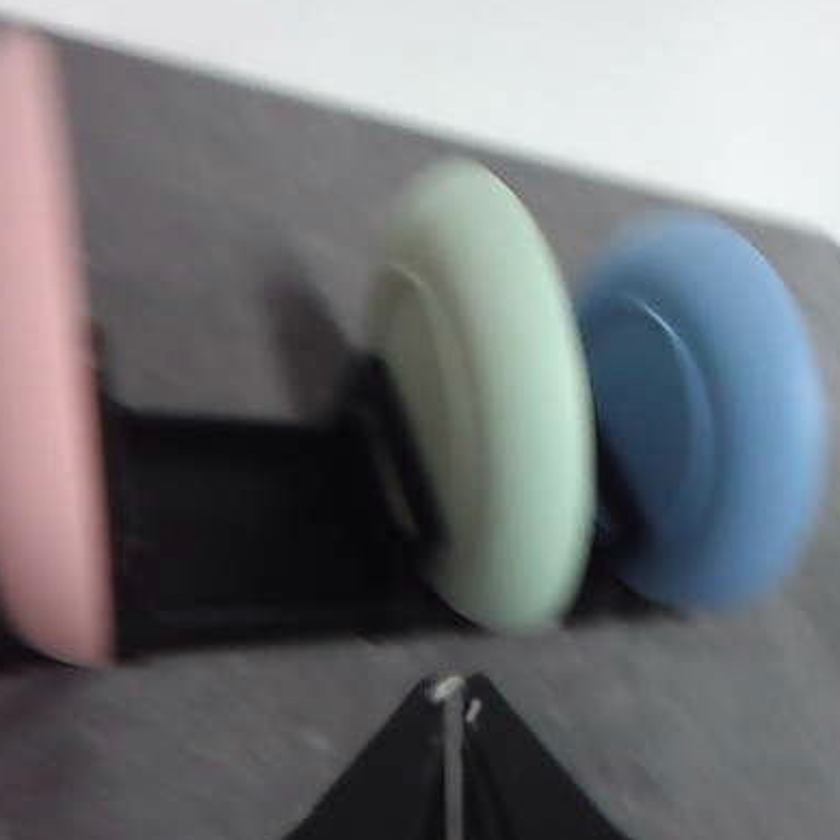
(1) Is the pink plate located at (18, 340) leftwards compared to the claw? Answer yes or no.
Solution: yes
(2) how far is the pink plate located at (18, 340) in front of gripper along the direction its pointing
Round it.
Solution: 12 centimetres
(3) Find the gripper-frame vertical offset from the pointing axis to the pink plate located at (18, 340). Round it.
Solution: up: 2 centimetres
